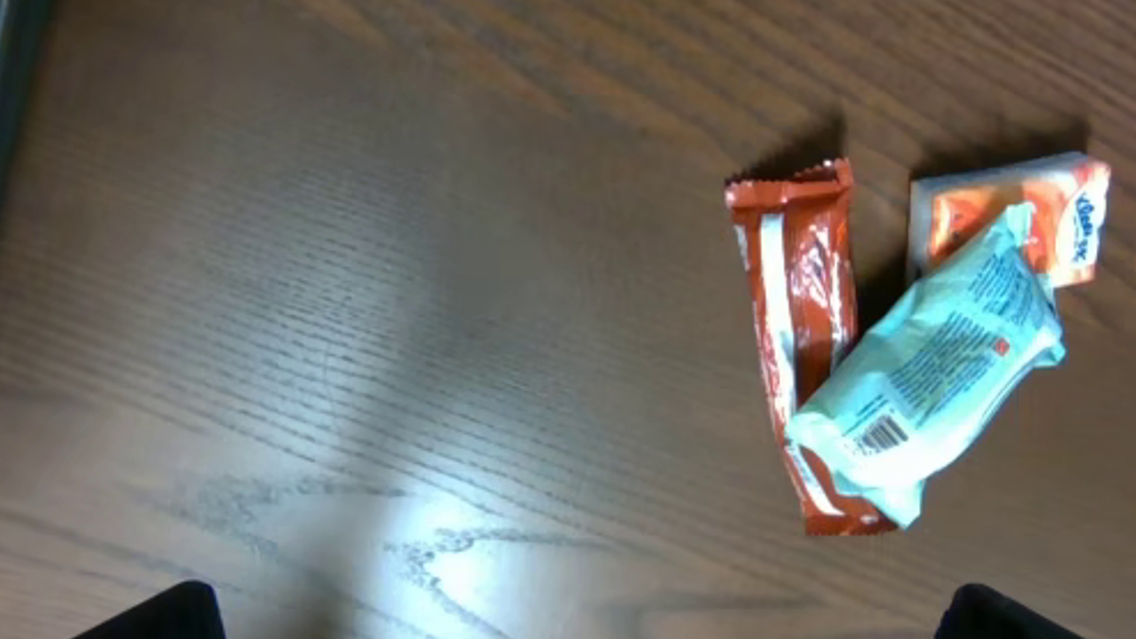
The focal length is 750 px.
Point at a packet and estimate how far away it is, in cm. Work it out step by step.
Pixel: (897, 414)
Endpoints: (892, 309), (997, 406)
Apparent size = √((997 - 892)² + (406 - 309)²) = 143 px
True size ≈ 5.5 cm
Distance = focal length × true size / apparent size = 750 × 5.5 / 143 = 28.8 cm
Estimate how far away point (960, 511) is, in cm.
38.1
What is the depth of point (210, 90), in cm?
28.2
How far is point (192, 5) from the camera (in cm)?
27.2
